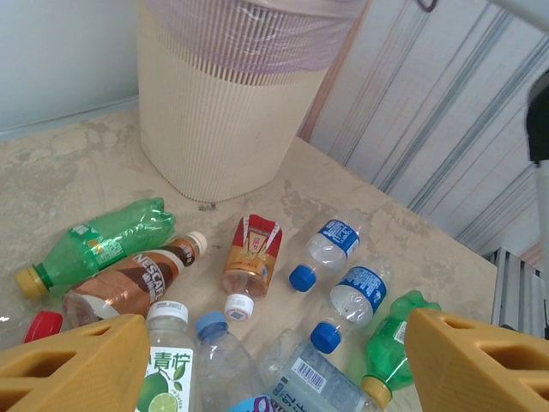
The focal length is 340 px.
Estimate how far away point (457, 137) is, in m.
0.624
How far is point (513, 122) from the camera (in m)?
0.566
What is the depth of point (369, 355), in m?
0.369
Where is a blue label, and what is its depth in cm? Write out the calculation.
Position in the image: (341, 235)
Edges: (326, 223), (355, 247)
Size in the image = √((355 − 326)² + (247 − 223)²) = 38 px
Physical size ≈ 5.1 cm
Distance = focal length × physical size ÷ size in the image = 340 × 5.1 ÷ 38 = 45.6 cm
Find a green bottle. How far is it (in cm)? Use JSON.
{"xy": [96, 244], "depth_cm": 33.6}
